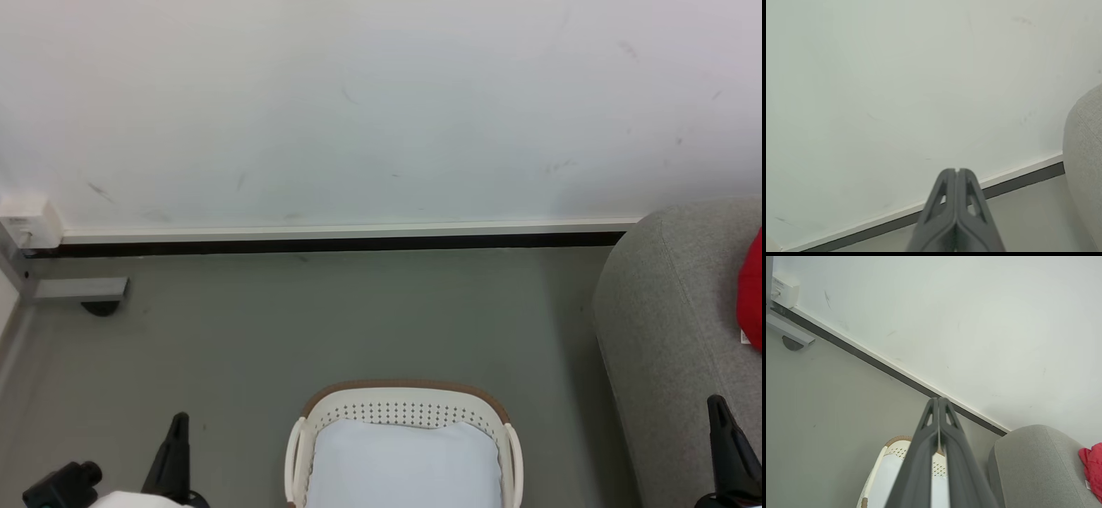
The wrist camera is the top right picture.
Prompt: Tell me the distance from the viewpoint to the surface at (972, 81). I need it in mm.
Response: 704 millimetres

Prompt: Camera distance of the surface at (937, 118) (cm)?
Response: 75.3 centimetres

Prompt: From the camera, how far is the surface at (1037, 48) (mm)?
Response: 654 millimetres

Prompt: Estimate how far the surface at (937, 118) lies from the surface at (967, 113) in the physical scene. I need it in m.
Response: 0.074 metres

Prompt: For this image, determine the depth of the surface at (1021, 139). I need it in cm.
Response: 75.4 centimetres

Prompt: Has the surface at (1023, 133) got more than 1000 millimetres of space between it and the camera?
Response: no

